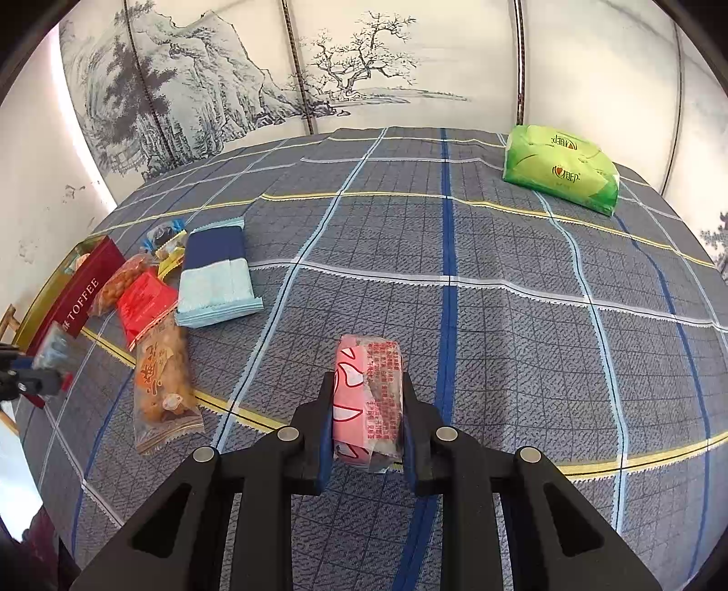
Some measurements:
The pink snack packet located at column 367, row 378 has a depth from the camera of 0.099 m.
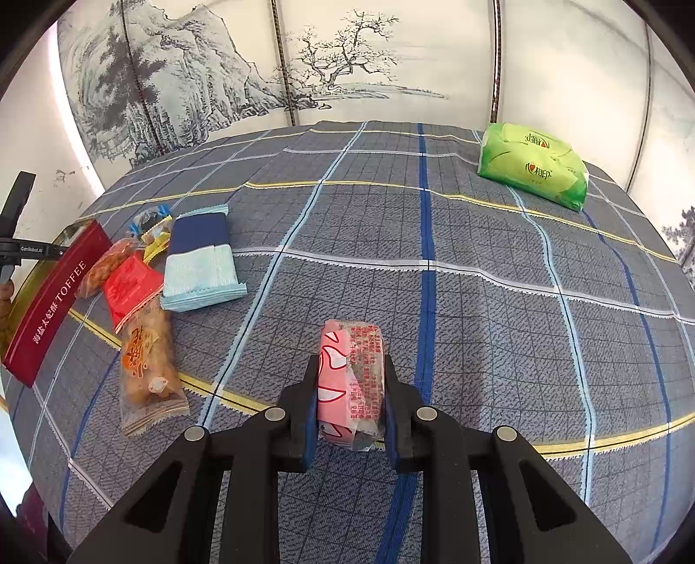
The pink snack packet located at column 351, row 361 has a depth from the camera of 0.099 m.
